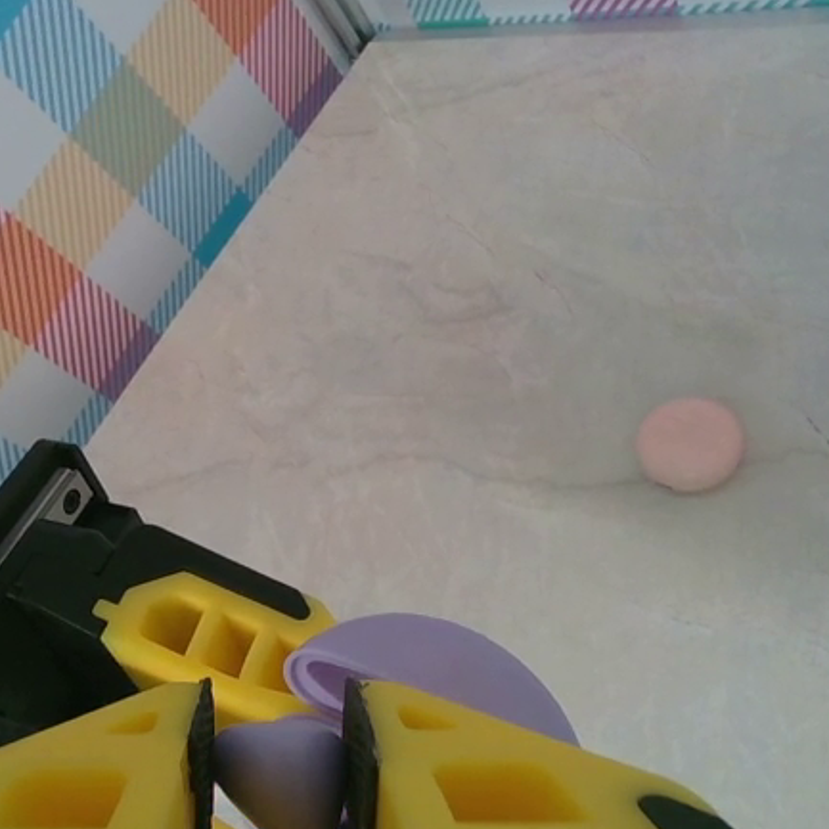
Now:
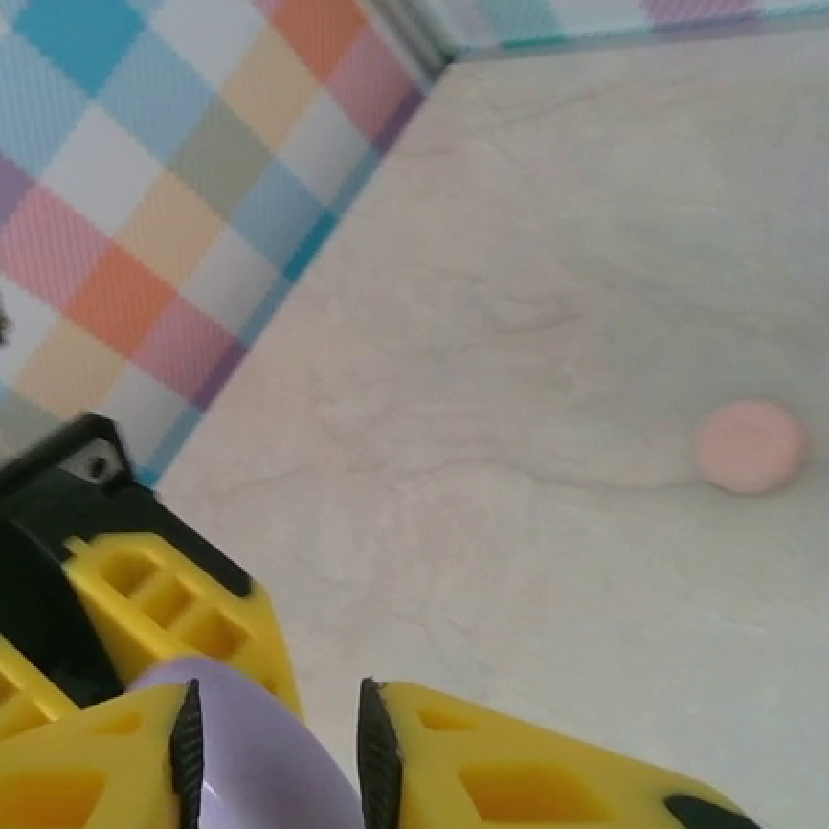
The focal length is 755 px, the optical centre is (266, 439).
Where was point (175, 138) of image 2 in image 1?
[79, 104]
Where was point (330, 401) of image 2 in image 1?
[251, 391]
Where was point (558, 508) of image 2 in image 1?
[498, 506]
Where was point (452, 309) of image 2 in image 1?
[379, 297]
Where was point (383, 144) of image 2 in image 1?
[300, 122]
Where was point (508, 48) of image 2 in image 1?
[427, 29]
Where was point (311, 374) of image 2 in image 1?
[229, 362]
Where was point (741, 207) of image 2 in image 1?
[671, 201]
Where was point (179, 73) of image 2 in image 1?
[83, 33]
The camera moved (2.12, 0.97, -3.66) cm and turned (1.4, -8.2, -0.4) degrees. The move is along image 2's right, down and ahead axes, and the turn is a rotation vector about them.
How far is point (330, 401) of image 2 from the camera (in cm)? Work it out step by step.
Same point in image 1: (251, 391)
Lens distortion: small
Without the rotation = (251, 391) rotated by (-1.4, 8.2, 0.4) degrees = (360, 410)
Parallax in x = 360 − 330 = 30 px
Pixels from centre = 360 − 266 = 94 px
Depth = (focal length × move right − pixels from centre × move ahead) / parallax = (755 × 2.12 − 94 × (-3.66)) / 30 = (1600.6 − (-344.04)) / 30 = 1944.64 / 30 = 64.8 cm
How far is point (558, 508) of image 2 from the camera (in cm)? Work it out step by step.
Same point in image 1: (498, 506)
Lens distortion: small
Without the rotation = (498, 506) rotated by (-1.4, 8.2, 0.4) degrees = (623, 531)
Parallax in x = 623 − 558 = 65 px
Pixels from centre = 623 − 266 = 357 px
Depth = (focal length × move right − pixels from centre × move ahead) / parallax = (755 × 2.12 − 357 × (-3.66)) / 65 = (1600.6 − (-1306.62)) / 65 = 2907.22 / 65 = 44.7 cm
